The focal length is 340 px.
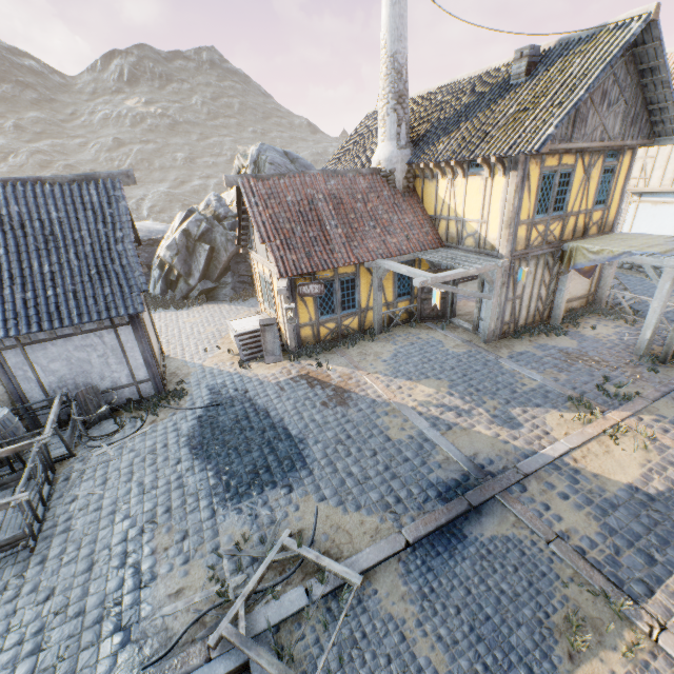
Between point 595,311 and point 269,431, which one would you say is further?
point 595,311

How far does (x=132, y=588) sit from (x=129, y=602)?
22 centimetres

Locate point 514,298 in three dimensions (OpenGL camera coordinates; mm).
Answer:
(6068, 1314, -11523)

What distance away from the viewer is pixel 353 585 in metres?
5.07

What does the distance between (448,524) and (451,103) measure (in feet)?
47.2

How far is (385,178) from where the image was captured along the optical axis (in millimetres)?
13055

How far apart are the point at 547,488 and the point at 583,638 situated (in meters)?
2.52

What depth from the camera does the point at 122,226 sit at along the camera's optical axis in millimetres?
8703

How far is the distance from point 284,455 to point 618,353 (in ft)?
35.3

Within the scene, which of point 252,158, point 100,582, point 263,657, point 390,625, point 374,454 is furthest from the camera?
point 252,158

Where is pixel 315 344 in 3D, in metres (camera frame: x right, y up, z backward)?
(-0.79, -0.29, -12.29)

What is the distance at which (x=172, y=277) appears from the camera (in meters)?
18.5

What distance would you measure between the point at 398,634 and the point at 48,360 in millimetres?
9681

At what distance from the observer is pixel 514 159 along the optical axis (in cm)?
953

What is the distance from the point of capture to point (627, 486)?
639 cm

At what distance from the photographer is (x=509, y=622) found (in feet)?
15.2

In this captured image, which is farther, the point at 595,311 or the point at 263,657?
the point at 595,311

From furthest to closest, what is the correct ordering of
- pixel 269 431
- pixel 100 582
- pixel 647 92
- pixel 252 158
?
1. pixel 252 158
2. pixel 647 92
3. pixel 269 431
4. pixel 100 582

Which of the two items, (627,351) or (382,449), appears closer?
(382,449)

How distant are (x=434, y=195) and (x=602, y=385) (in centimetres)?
831

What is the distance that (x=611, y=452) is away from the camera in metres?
7.14

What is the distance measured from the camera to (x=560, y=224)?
11.2 metres

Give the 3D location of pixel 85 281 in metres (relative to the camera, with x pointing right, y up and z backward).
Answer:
(-6.01, 1.32, -8.07)
